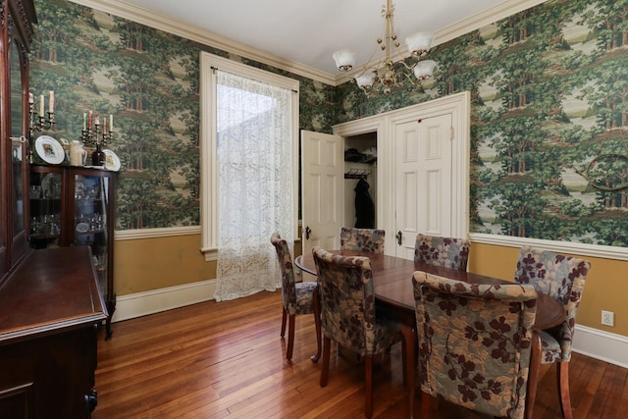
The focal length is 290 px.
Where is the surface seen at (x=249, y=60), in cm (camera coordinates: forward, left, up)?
(377, 83, 192)

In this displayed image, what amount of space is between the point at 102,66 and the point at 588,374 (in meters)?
4.88

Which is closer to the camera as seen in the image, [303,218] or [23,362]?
[23,362]

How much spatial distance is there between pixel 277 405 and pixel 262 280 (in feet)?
7.09

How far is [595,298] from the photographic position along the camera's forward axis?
2.39 metres

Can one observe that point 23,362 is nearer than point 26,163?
Yes

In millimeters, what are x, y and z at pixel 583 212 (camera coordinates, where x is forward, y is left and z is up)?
(2428, -2233, -24)

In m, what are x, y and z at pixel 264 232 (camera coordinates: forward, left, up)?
(3.88, 0.66, -0.30)

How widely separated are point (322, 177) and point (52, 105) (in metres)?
2.92

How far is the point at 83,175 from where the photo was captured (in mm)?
2496

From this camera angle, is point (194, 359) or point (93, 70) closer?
point (194, 359)

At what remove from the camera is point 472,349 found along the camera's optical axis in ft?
4.11

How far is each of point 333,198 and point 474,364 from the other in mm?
3239

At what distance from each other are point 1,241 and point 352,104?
161 inches

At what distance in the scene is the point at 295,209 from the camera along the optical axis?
4148 millimetres

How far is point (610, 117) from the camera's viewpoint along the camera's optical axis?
2.29 meters

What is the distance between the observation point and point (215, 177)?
137 inches

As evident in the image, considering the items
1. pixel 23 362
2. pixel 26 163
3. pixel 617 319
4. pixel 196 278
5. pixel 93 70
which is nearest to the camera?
pixel 23 362

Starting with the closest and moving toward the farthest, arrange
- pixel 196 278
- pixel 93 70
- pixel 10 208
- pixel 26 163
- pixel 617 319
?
pixel 10 208
pixel 26 163
pixel 617 319
pixel 93 70
pixel 196 278

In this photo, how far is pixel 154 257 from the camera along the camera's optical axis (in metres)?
3.17

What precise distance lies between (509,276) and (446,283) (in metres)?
2.12

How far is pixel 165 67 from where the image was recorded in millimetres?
3205

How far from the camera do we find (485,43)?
9.78 ft
